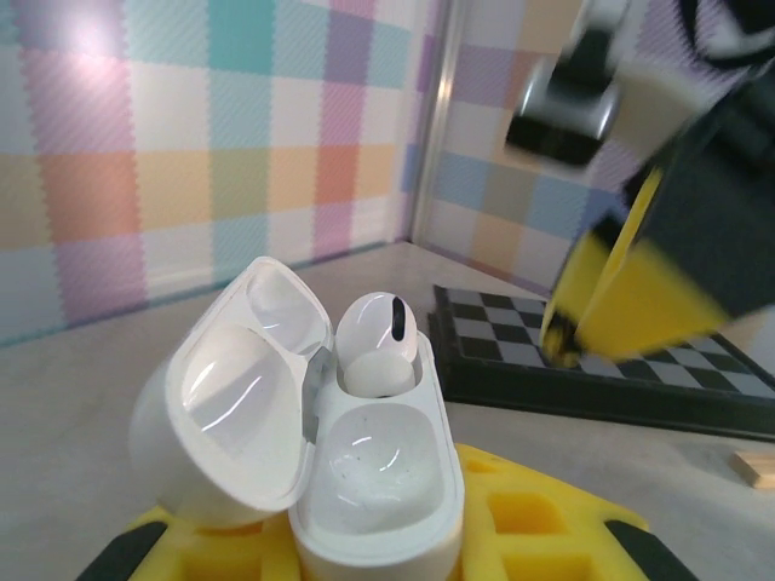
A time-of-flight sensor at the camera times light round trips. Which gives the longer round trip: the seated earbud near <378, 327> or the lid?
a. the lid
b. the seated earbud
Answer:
b
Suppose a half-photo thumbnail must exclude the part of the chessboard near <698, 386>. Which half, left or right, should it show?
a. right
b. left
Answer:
b
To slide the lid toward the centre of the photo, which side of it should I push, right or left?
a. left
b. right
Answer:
a
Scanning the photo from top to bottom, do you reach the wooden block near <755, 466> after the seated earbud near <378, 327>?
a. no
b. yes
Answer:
b
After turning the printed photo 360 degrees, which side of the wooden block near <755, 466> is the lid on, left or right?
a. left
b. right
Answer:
a
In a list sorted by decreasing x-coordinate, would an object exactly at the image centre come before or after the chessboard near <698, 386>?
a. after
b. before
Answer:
a
